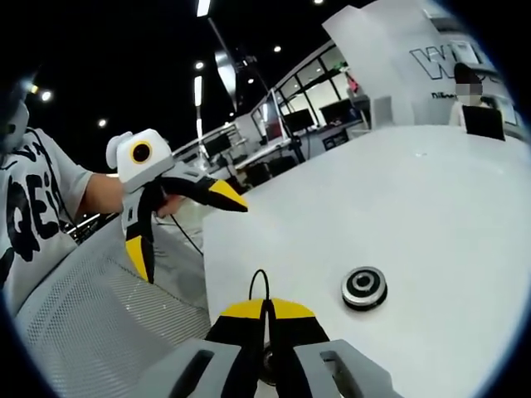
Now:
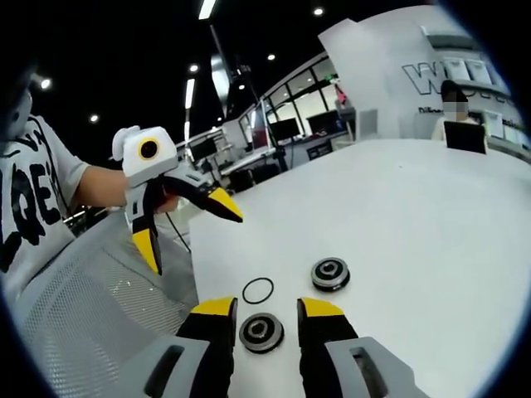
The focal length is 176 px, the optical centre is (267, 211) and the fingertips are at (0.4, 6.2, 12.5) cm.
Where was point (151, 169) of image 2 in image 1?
[146, 172]
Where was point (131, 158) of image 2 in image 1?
[125, 164]
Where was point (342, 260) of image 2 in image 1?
[378, 270]
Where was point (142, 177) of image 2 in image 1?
[138, 182]
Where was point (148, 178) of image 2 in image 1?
[144, 182]
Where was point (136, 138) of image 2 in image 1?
[128, 143]
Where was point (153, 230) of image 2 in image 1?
[148, 236]
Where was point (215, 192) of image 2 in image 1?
[215, 185]
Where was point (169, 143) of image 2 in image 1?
[162, 144]
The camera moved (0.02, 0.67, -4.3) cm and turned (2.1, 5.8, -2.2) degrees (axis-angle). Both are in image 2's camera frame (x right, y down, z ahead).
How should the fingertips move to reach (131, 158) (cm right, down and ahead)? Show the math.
In image 1: (125, 164)
Lens distortion: too large to triangulate
Estimated depth ≈ 16.3 cm
Right of the camera ≈ -16.9 cm
Down from the camera ≈ -6.5 cm
From the fingertips = (right, down, depth) − fingertips = (-16.9, -6.5, 16.3) − (0.4, 6.2, 12.5) = (-17.3, -12.7, 3.8) cm
If I closed now, would that point be between the fingertips? no
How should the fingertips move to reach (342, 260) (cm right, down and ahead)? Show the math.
In image 1: (378, 270)
Lens distortion: too large to triangulate
Estimated depth ≈ 17.8 cm
Right of the camera ≈ 8.4 cm
Down from the camera ≈ 5.5 cm
From the fingertips = (right, down, depth) − fingertips = (8.4, 5.5, 17.8) − (0.4, 6.2, 12.5) = (8.0, -0.7, 5.3) cm
If I closed now, would that point be between the fingertips? no
